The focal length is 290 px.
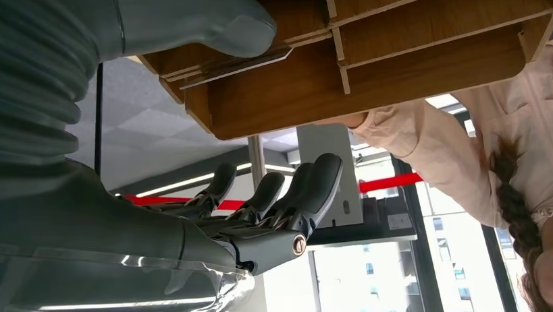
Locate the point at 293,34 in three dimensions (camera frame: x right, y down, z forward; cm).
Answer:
(0.8, -6.1, 14.6)

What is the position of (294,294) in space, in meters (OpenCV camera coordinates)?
(0.202, 1.610, 3.356)

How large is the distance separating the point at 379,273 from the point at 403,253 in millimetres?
390

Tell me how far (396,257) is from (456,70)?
12.384 ft

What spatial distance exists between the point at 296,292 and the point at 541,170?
3269mm

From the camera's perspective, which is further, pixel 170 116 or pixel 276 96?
pixel 170 116

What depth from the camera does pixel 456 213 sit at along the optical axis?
10.194 feet

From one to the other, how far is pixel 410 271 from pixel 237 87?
12.458 feet

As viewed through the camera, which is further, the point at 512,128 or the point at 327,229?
the point at 327,229

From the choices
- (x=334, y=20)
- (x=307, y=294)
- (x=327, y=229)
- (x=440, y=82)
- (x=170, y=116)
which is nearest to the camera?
(x=334, y=20)

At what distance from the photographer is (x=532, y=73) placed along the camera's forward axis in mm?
544

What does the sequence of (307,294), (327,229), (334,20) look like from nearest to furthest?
(334,20), (327,229), (307,294)

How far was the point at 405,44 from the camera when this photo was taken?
152 millimetres

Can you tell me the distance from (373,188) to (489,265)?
2585mm

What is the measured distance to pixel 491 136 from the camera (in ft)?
2.063

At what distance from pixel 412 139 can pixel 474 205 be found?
0.816 ft

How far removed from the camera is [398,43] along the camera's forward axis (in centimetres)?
15.3

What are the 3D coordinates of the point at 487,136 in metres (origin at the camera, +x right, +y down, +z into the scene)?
(0.461, -0.043, 0.637)

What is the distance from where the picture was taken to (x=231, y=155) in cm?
344.9

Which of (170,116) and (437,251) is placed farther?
(437,251)

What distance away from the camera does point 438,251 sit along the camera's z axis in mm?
3132

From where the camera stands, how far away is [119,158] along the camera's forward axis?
3158 mm

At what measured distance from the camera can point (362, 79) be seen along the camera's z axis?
181 millimetres
